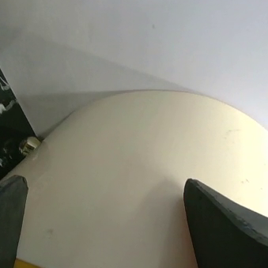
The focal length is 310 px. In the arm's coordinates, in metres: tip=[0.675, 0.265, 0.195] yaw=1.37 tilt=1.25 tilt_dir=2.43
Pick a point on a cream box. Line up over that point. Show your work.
Cream box: pixel (155, 183)
Spot straight below the gripper: (100, 186)
Error right in the picture ≈ 0.017 m
Error up in the picture ≈ 0.001 m
Picture right, in the arm's axes = (cos(yaw), sin(yaw)) = (cos(1.37), sin(1.37)) = (0.199, 0.980)
Picture up, in the arm's axes = (-sin(yaw), cos(yaw)) = (-0.980, 0.199)
Move = error right × picture right + error up × picture up = 0.017 × (0.199, 0.980) + 0.001 × (-0.980, 0.199) = (0.002, 0.017) m
Target = tip + move = (0.675, 0.265) + (0.002, 0.017) = (0.677, 0.282) m
Length of the move = √(0.002² + 0.017²) = 0.017 m
Lined up before the move (within 0.02 m)? 0.017 < 0.02, so yes
